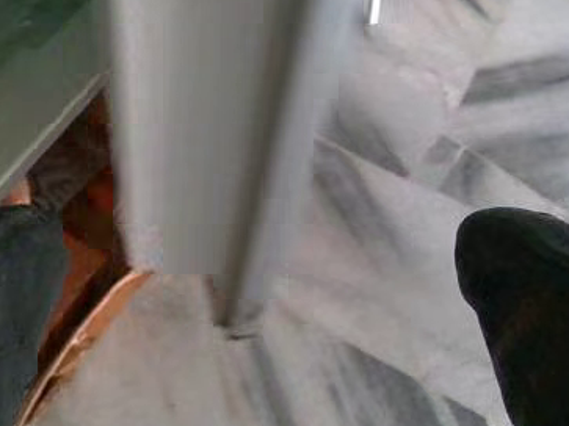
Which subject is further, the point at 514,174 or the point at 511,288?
the point at 514,174

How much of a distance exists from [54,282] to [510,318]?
0.066 m

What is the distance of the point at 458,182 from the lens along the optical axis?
1.068m

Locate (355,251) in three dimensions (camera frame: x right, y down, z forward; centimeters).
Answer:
(10.1, 5.5, 95.3)

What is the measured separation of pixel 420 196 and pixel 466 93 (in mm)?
282

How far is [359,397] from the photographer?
83.5 centimetres

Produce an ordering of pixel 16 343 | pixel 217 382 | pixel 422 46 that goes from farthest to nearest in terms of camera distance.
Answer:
pixel 422 46, pixel 217 382, pixel 16 343

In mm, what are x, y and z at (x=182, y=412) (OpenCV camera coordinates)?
(-125, 243, 773)

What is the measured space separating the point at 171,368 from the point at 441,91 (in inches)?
28.12

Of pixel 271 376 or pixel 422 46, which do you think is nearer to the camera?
pixel 271 376

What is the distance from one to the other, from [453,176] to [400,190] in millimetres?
104

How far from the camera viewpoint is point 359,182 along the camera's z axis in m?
1.026

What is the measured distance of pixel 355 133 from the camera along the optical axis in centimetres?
108.5

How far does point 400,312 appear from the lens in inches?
35.97

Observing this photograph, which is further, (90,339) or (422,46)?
(422,46)

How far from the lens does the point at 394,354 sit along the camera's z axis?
877 mm

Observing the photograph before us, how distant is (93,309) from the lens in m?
0.754

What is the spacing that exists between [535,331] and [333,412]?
769 millimetres

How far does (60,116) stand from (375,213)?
0.517 metres

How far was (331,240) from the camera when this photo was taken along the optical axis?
0.955 m

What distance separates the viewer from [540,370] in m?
0.083

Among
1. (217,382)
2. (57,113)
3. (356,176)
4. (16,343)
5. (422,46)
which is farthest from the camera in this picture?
(422,46)

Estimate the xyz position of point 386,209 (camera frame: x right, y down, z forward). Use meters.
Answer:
(0.154, -0.007, 1.007)
